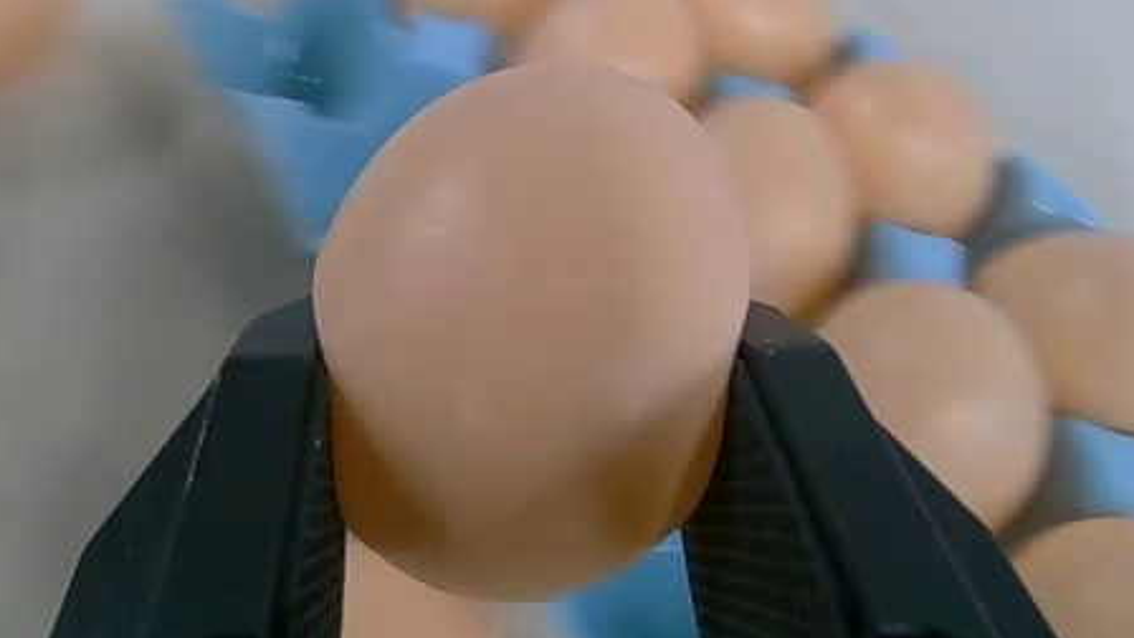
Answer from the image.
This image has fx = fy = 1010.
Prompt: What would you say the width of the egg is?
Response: ~33 mm

